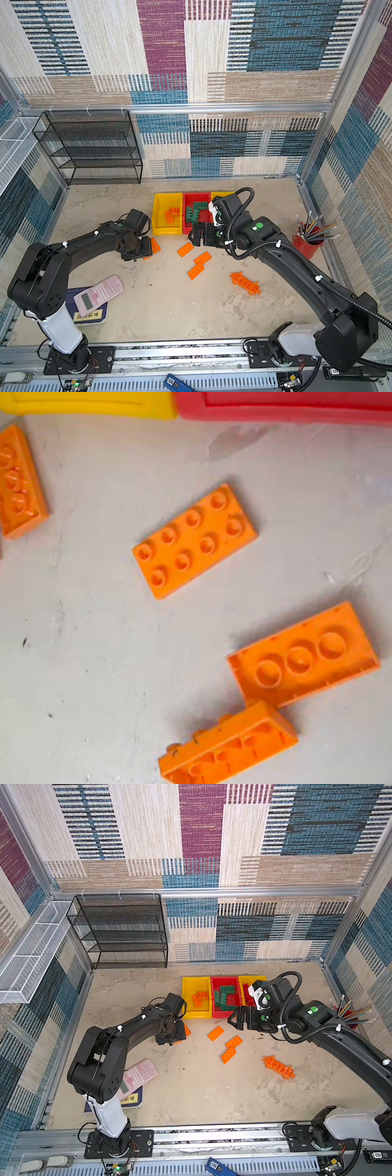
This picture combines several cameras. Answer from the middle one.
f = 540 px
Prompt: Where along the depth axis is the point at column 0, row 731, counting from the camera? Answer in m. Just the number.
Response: 0.345

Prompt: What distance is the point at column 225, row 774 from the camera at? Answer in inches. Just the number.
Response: 11.5

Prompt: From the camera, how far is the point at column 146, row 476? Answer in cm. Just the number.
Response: 32.1

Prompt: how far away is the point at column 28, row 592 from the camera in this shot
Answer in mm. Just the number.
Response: 344

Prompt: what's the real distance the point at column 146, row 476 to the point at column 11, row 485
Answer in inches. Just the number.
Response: 3.7

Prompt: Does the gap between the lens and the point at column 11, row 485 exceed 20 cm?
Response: Yes.

